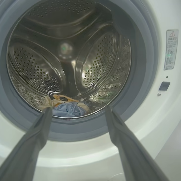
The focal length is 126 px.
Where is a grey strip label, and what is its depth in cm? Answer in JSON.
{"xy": [171, 49], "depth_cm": 23.3}
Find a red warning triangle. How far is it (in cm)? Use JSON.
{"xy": [172, 34], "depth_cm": 21.7}
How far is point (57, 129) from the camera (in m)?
0.310
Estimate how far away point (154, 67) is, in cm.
24.7
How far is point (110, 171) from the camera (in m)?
0.396
